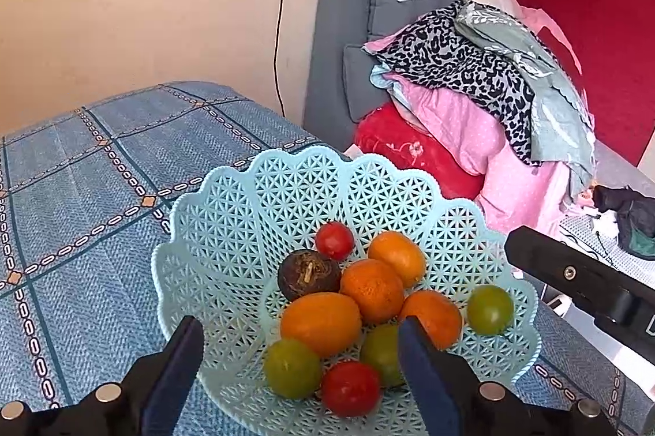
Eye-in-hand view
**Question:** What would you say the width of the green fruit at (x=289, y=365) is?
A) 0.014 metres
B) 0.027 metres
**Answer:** B) 0.027 metres

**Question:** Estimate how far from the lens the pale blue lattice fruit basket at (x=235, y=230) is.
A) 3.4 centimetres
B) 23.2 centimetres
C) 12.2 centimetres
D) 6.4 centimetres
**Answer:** B) 23.2 centimetres

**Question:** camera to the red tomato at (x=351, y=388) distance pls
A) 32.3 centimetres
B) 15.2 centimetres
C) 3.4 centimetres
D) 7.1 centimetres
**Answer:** B) 15.2 centimetres

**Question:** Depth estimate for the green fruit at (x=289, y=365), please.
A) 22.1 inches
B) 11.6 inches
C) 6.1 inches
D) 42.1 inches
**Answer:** C) 6.1 inches

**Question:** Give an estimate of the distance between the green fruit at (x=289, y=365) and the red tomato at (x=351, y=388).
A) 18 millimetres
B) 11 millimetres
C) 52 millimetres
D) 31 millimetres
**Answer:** D) 31 millimetres

